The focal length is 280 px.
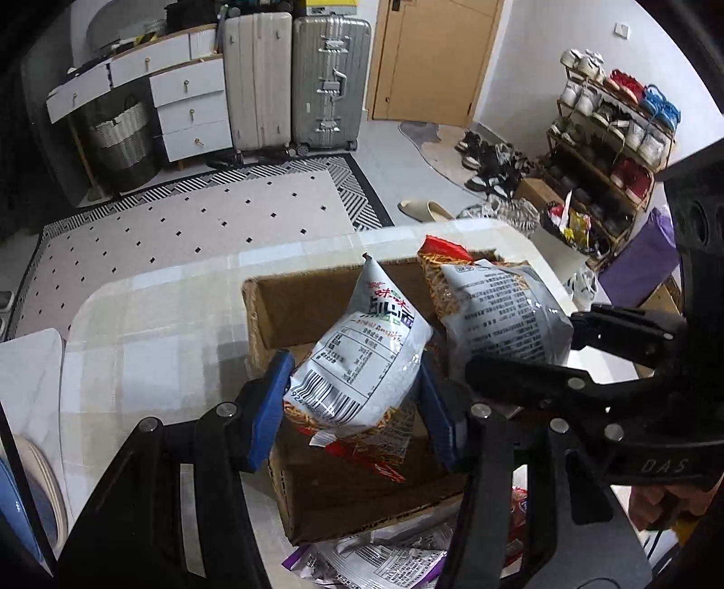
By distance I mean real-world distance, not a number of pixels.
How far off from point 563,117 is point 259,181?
212.7cm

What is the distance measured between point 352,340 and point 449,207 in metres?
1.49

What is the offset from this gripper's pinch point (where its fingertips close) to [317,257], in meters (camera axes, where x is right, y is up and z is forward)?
(-0.054, 0.079, 0.264)

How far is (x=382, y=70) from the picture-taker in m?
1.81

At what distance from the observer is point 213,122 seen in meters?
1.26

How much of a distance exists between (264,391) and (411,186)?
159.4cm

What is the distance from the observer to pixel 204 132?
129.1 cm

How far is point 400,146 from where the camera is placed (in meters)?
1.86

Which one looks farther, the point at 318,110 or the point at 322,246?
the point at 318,110

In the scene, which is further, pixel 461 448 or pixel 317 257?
pixel 317 257

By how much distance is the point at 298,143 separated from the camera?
1.58 metres

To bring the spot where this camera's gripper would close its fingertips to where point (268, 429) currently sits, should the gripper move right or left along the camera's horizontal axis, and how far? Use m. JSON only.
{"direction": "left", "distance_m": 0.029}

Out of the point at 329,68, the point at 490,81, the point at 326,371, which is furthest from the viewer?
the point at 490,81

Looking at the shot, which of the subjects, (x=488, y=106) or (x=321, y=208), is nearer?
(x=321, y=208)

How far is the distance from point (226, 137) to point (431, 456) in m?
1.80

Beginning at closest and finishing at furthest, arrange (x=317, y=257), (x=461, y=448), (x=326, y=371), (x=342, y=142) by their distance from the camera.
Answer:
1. (x=461, y=448)
2. (x=326, y=371)
3. (x=317, y=257)
4. (x=342, y=142)

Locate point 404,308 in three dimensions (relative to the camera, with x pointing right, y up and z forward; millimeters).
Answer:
(21, -9, 120)

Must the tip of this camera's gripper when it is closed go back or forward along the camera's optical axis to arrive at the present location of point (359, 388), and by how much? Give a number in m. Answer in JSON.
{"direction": "back", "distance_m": 0.026}

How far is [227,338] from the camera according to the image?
0.29 m

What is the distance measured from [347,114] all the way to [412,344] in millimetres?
1763

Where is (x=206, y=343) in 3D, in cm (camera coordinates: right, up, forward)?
(-17.3, -6.3, 28.6)

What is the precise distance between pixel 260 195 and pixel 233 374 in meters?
1.26

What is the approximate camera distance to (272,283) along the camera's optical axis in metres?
0.22

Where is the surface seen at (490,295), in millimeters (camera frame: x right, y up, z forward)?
(67, -3, 128)

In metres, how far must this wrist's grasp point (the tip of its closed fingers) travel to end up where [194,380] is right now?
0.23

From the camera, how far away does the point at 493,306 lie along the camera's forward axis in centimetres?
12.5

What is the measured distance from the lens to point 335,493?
199mm
